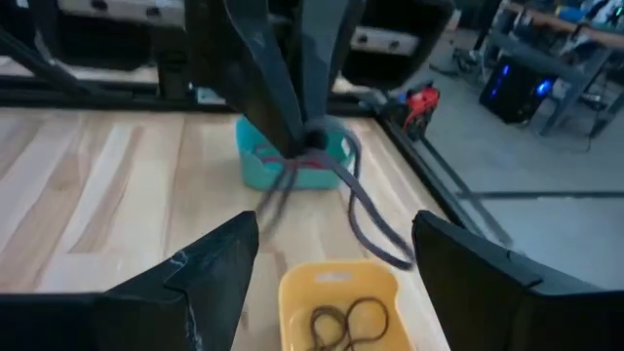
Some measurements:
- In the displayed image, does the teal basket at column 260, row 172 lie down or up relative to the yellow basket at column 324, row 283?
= up
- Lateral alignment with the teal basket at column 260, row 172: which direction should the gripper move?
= left
